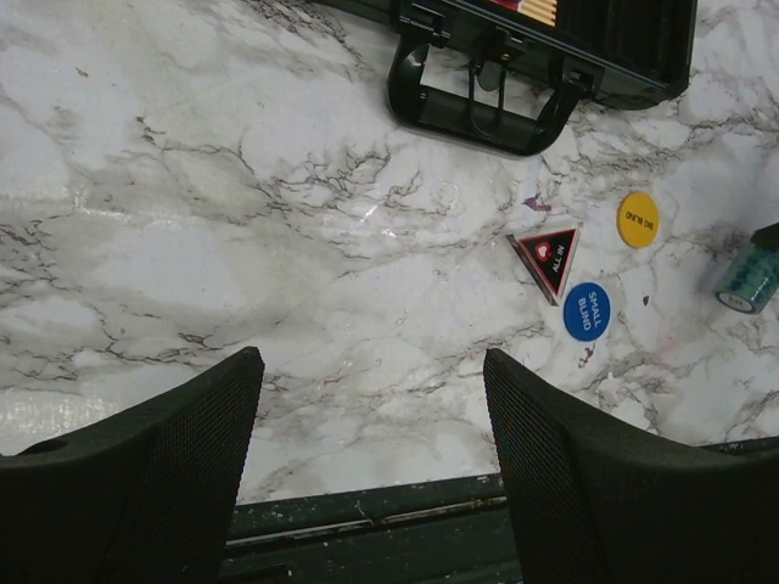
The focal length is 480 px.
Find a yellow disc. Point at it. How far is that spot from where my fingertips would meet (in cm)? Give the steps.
Where the fingertips would meet: at (371, 358), depth ~ 14.9 cm
Yellow disc: at (639, 218), depth ~ 41.3 cm
Forward = object depth - fingertip depth = 41.3 - 14.9 = 26.4 cm
Right of the fingertips ~ 22.1 cm
Down from the fingertips ~ -8.8 cm
Distance = sqrt(forward**2 + right**2 + down**2) = sqrt(26.4**2 + 22.1**2 + (-8.8)**2) = 35.5 cm
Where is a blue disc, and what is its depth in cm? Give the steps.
Position in the image: (588, 304)
Opposite edges: (587, 282), (587, 341)
Span in the image = 341 - 282 = 59 px
Real span ~ 4.9 cm
Distance from the camera = focal length * real span / span in the image = 480 * 4.9 / 59 = 39.9 cm
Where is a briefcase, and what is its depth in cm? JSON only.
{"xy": [617, 54], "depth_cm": 34.0}
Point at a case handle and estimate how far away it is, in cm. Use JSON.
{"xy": [420, 106], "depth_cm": 30.3}
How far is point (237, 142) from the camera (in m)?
0.278
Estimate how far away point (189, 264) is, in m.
0.270
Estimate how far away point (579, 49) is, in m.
0.314
